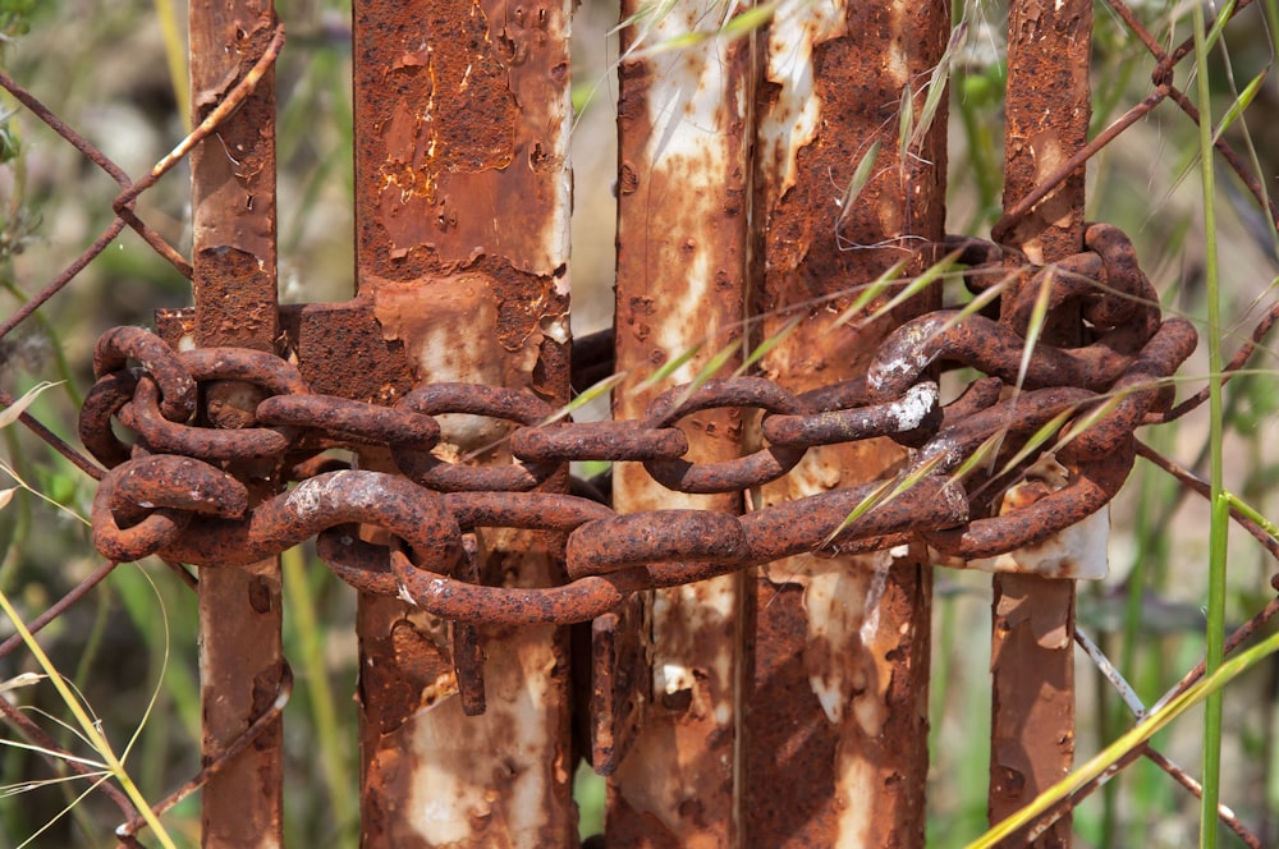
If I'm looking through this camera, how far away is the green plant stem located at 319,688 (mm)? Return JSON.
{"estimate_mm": 517}

